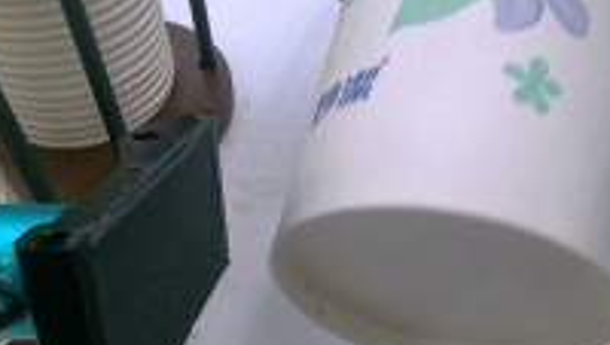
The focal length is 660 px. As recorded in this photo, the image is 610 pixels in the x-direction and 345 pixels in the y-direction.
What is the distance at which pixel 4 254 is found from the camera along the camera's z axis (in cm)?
8.2

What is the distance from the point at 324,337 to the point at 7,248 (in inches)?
6.42

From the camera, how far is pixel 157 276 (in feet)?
0.286

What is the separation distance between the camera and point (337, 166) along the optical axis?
9.5 cm

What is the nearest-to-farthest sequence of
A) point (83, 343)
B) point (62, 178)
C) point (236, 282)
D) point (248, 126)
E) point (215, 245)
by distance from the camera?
point (83, 343)
point (215, 245)
point (236, 282)
point (62, 178)
point (248, 126)

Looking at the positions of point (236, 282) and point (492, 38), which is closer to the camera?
point (492, 38)

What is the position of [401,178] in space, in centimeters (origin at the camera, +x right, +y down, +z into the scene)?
(1.3, 0.1, 8.8)

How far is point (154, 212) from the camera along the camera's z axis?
0.087 meters

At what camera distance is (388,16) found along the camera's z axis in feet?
0.342

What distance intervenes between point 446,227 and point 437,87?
2.0cm

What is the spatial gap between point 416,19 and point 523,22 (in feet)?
0.054

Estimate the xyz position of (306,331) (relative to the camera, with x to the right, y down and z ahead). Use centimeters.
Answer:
(0.1, 5.5, 23.5)

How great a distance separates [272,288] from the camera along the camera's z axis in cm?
24.7

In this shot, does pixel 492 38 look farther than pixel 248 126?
No

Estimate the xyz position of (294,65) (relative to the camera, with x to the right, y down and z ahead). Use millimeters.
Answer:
(-4, -52, 325)

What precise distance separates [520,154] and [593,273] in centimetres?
1.9

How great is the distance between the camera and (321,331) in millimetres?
235

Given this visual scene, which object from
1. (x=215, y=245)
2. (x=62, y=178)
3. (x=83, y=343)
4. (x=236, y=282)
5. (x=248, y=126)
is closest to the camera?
(x=83, y=343)

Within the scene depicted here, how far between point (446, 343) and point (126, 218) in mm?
60

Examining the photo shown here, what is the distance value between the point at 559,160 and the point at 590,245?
0.041 ft

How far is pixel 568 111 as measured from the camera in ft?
0.301

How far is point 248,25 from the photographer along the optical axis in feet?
1.136

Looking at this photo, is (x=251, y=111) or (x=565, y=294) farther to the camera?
(x=251, y=111)
